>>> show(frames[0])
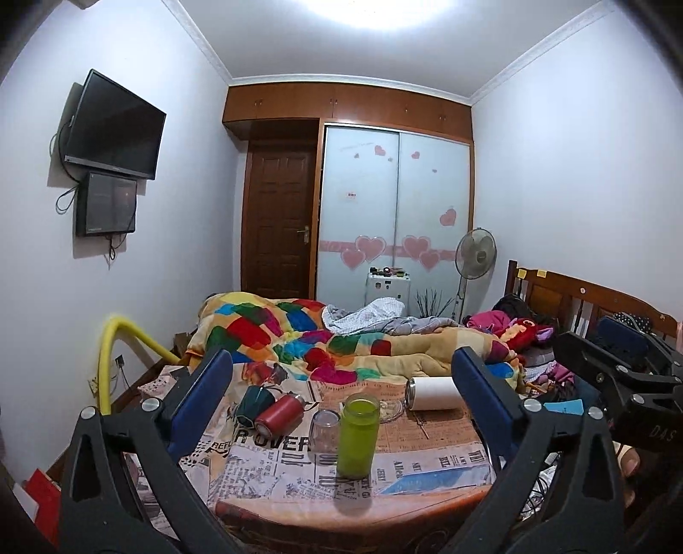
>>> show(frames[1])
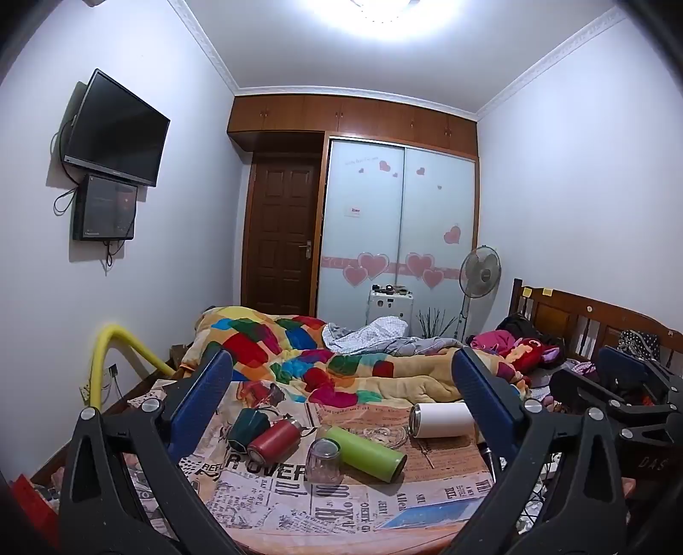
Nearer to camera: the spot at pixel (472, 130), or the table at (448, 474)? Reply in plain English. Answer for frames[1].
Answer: Going with the table at (448, 474).
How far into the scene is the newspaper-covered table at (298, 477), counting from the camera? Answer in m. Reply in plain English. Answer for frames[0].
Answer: I'd estimate 0.36m.
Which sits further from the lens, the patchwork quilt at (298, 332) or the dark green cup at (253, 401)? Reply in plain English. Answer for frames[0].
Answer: The patchwork quilt is further away.
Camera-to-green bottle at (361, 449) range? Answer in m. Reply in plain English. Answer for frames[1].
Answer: Roughly 0.41m from the viewpoint.
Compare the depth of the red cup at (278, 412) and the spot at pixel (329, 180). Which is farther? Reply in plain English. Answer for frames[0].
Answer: I'd go with the spot at pixel (329, 180).
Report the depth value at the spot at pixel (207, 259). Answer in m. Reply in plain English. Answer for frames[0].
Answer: 2.27m or so.
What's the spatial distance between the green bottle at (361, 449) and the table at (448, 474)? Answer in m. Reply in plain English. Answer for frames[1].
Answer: It comes to 0.19m.
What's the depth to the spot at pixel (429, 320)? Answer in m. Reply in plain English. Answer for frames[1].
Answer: Approximately 2.38m.
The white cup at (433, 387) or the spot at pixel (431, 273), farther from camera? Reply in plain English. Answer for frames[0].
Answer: Farther: the spot at pixel (431, 273)
